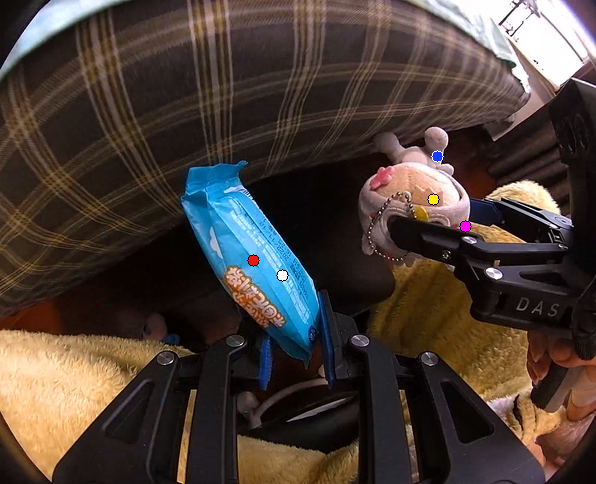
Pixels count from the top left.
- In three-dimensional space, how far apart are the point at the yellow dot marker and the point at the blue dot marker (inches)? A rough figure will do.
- Approx. 3 inches.
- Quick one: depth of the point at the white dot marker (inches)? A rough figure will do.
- Approx. 3 inches.
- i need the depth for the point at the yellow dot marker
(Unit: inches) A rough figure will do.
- Approx. 4 inches.
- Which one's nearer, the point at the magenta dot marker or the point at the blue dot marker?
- The point at the magenta dot marker.
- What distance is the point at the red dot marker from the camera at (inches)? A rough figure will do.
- Approx. 3 inches.
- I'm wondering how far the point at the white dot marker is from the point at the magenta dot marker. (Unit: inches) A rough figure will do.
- Approx. 5 inches.
